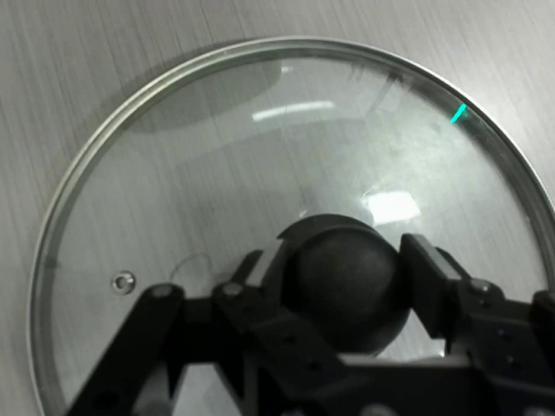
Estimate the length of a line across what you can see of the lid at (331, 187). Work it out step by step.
Actual size ≈ 24.3 cm
Opposite edges: (35, 260), (512, 143)
Size in pixels = √((512 − 35)² + (260 − 143)²) = 491 px
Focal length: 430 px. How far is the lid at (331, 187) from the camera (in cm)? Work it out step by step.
Depth = focal length × actual size ÷ size in pixels = 430 × 24.3 ÷ 491 = 21.3 cm
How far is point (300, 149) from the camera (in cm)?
22.0
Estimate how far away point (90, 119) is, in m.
0.214
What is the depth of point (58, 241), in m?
0.201
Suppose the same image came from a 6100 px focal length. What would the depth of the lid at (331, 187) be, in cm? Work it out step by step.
Depth = focal length × actual size ÷ size in pixels = 6100 × 24.3 ÷ 491 = 301.9 cm
